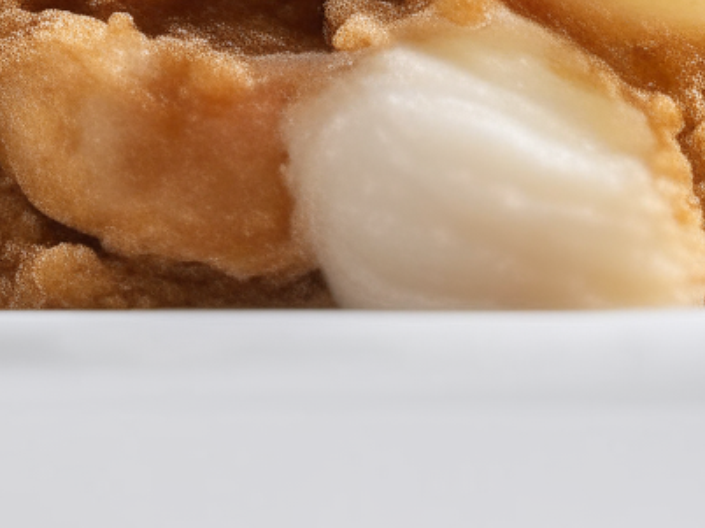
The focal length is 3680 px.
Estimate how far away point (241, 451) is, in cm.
25.4
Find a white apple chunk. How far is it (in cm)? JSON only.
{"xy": [490, 181], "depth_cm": 26.6}
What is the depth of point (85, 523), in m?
0.259
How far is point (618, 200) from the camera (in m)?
0.268
